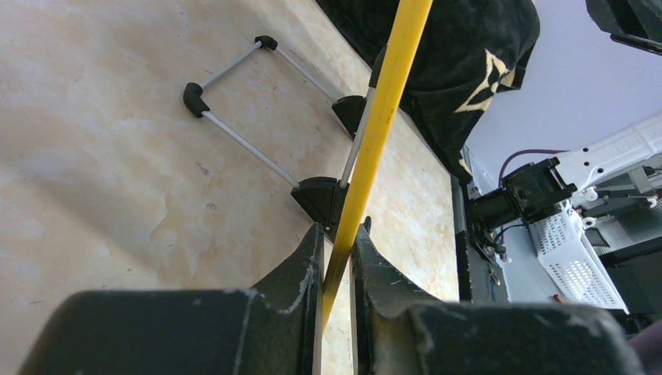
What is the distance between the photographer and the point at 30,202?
0.14 m

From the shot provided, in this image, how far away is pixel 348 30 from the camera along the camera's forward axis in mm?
546

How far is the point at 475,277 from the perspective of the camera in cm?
47.1

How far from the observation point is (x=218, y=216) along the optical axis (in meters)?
0.20

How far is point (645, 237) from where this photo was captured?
4173mm

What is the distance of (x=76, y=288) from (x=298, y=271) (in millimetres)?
105

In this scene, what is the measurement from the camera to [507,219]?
1.856ft

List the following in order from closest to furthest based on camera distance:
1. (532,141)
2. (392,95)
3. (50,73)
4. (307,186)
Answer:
(392,95)
(50,73)
(307,186)
(532,141)

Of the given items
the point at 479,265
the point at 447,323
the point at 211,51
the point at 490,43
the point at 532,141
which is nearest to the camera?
the point at 447,323

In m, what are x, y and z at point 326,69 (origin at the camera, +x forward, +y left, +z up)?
(0.429, 0.013, 0.151)

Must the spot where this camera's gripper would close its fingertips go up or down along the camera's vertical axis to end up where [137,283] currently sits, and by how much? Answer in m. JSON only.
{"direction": "down", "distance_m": 0.024}

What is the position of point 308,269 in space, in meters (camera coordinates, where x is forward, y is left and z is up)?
(0.093, 0.008, -0.023)

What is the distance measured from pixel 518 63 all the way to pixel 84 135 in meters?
0.80

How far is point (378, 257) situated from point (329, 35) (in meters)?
0.46

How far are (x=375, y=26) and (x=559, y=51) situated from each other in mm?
442

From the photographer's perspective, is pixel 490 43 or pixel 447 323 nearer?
pixel 447 323

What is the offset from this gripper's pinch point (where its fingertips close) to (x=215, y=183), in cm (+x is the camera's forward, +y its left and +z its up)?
(6.1, 7.5, 2.1)

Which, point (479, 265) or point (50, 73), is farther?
point (479, 265)

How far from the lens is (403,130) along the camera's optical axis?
0.55 metres

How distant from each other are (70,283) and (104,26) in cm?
15.8

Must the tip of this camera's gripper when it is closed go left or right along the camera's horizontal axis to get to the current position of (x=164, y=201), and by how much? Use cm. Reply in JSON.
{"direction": "left", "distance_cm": 9.2}

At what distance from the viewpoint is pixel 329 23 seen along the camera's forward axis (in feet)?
1.71

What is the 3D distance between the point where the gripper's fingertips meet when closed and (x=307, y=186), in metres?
0.10

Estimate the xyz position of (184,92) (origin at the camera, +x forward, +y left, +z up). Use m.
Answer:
(0.221, 0.100, 0.062)

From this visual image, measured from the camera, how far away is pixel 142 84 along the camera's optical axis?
20.4 cm

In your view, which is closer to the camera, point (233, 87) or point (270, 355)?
point (270, 355)

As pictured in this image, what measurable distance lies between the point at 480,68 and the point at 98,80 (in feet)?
1.73
